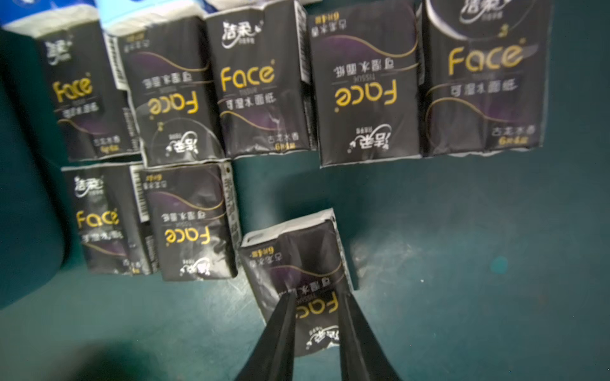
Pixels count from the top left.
Only counting the approach direction, the black pack at 363,37 is forward of the fingertip plane by 4.5 cm.
In the wrist camera view, aligning the jaws with the black pack at 363,37 takes a move of 2.3 cm right and 10.0 cm up.
